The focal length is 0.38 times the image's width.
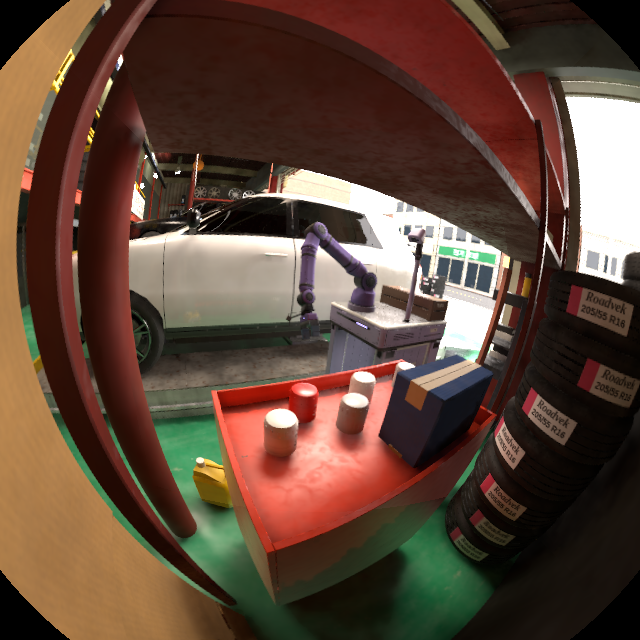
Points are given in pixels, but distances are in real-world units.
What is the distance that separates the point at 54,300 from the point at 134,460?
2.489 ft

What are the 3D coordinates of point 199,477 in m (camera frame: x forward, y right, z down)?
(0.927, -0.592, 0.774)

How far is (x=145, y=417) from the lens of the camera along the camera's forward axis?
22.55 inches

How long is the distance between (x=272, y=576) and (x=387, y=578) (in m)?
0.921

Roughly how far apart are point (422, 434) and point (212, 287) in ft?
5.215

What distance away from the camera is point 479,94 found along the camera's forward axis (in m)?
0.508

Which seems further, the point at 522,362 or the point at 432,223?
the point at 432,223

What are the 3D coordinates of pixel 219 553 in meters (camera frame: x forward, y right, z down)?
(0.711, -0.477, 1.109)

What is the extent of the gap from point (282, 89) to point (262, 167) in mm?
10260

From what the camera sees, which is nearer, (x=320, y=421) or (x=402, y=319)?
(x=320, y=421)

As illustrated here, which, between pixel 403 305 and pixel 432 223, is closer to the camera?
pixel 403 305

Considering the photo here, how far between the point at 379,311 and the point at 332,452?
1.254m

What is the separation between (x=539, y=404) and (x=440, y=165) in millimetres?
857

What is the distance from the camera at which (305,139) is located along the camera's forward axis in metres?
0.456

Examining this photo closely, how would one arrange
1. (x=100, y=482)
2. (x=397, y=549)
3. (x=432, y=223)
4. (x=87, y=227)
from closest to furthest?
(x=100, y=482) → (x=87, y=227) → (x=397, y=549) → (x=432, y=223)

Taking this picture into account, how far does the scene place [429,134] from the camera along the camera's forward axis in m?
0.337

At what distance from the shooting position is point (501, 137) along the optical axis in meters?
0.732

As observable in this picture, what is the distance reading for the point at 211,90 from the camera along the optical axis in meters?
0.241

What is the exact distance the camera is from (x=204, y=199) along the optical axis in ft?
21.060

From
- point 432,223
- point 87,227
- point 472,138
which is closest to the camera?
point 472,138

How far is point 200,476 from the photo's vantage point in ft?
3.044

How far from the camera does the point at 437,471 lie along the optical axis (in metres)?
0.423

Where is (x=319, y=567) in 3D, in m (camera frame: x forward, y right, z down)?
(0.357, -0.001, 0.570)
